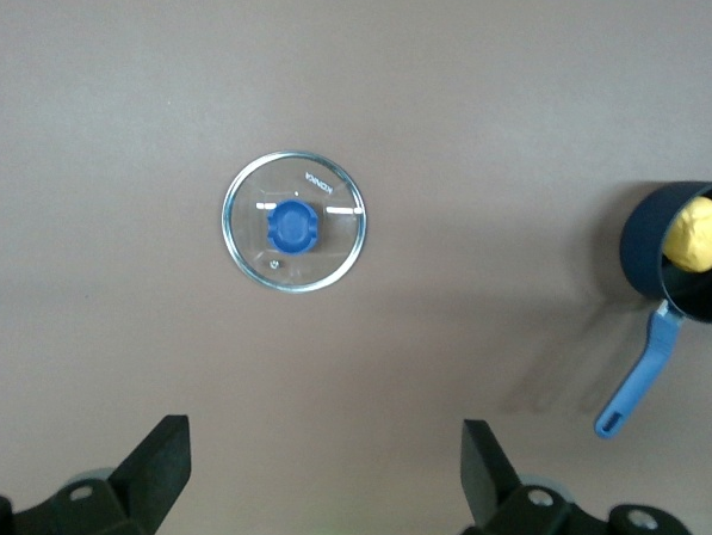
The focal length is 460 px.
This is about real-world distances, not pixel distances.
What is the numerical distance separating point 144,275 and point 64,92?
224 mm

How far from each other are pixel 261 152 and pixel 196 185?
88 millimetres

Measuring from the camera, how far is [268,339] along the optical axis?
1.955 feet

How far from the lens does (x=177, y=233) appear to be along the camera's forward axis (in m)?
0.56

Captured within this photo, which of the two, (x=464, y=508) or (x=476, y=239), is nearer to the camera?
(x=476, y=239)

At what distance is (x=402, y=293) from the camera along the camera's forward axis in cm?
59.6

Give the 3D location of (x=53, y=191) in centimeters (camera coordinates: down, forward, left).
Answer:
(-8.9, 54.0, 35.6)

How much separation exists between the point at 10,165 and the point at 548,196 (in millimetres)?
646

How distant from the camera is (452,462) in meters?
0.65

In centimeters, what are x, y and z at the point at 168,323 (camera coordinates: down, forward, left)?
(7.0, 58.2, 23.7)

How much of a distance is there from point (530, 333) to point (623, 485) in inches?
11.52

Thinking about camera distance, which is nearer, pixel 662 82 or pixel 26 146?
pixel 26 146

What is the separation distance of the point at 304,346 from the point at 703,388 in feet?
1.88

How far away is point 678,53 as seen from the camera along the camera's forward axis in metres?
0.56

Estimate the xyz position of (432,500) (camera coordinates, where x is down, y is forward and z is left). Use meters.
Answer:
(0.337, 0.662, -0.110)

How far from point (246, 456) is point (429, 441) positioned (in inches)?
10.01

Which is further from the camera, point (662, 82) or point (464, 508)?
point (464, 508)

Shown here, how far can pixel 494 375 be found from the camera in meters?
0.63

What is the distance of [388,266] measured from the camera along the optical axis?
1.928 feet

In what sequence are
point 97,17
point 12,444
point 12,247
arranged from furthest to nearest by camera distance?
1. point 12,444
2. point 12,247
3. point 97,17

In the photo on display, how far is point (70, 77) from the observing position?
517 millimetres

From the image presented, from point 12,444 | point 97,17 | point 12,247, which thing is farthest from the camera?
point 12,444

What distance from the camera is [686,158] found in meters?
0.59
